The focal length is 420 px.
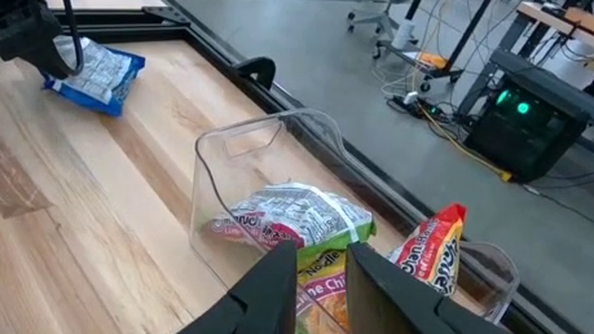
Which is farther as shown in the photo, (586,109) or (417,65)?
(417,65)

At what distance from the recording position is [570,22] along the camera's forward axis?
2.460 m

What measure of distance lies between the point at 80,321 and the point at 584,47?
3363 mm

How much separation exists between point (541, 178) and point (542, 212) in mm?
428

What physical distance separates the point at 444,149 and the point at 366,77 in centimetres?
88.6

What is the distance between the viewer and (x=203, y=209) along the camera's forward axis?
361 millimetres

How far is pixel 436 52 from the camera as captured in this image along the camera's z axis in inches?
141.84

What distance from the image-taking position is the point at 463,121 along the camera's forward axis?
3.006 meters

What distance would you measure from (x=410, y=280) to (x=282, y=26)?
11.996ft

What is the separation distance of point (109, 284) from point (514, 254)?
2.184m

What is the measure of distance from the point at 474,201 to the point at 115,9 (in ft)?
7.147

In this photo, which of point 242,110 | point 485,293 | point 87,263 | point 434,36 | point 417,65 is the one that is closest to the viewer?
point 87,263

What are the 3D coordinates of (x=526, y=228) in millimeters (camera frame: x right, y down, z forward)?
(1256, 339, 2323)

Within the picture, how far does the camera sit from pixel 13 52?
1.157 feet

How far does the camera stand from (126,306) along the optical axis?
321 millimetres

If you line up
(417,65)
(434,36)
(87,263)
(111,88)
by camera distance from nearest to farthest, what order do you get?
(87,263)
(111,88)
(417,65)
(434,36)

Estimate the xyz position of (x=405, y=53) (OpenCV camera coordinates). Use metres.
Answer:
(0.875, -0.909, 3.474)

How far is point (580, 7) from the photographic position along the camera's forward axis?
2537mm

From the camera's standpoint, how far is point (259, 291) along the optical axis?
0.242 feet

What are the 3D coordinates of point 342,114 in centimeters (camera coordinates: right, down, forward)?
(28.3, -32.5, 267.7)

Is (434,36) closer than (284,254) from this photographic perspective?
No

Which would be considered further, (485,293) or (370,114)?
(370,114)

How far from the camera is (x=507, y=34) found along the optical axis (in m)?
2.762
